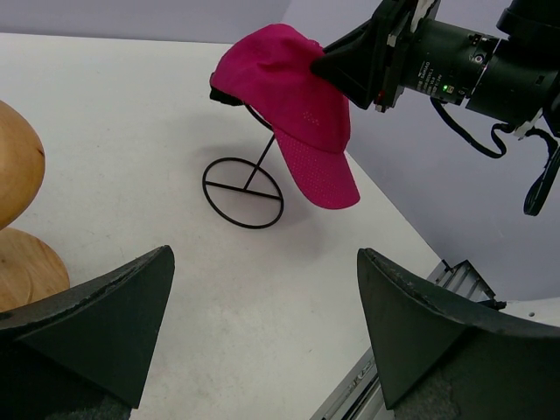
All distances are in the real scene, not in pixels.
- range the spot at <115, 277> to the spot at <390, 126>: 0.780 meters.
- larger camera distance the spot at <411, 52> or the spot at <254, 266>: The spot at <254, 266>.
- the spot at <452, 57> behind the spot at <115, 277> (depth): 0.170 meters.
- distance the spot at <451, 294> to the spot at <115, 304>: 0.093 meters.
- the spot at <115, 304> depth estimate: 0.096 meters.
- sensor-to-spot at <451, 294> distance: 0.093 meters.
